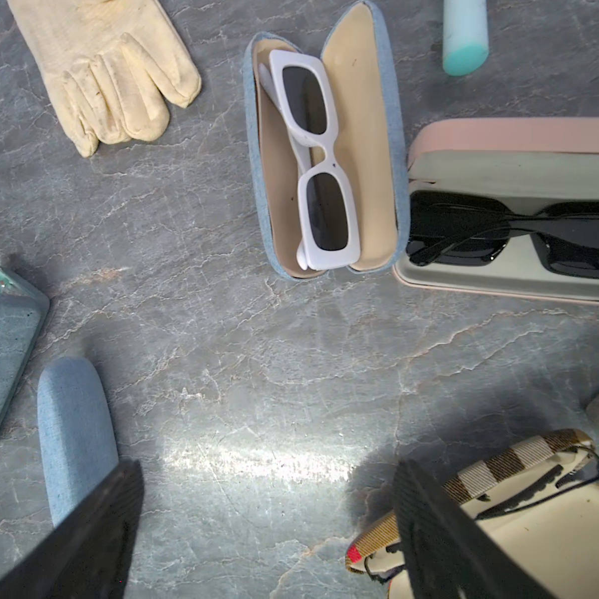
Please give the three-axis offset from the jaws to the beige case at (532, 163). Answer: right 136 mm, then up 66 mm, then forward 119 mm
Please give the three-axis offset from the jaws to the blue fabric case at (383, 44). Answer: right 70 mm, then up 122 mm, then forward 181 mm
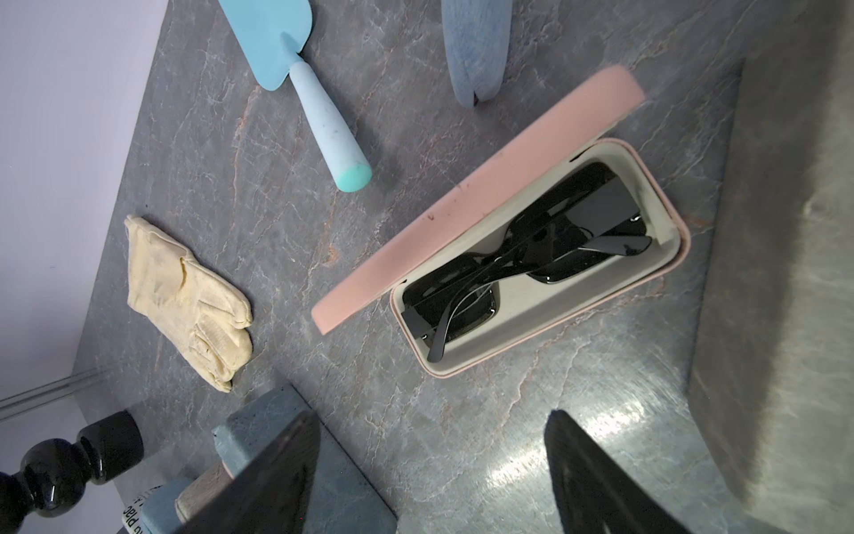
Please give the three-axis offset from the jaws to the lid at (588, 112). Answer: right 47 mm, then up 85 mm, then forward 35 mm
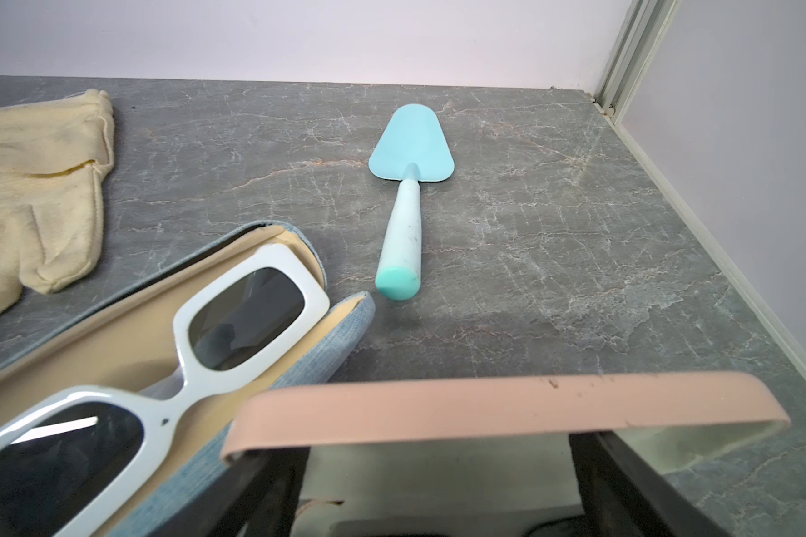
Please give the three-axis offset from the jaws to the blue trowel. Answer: left 23 mm, then up 41 mm, then forward 218 mm
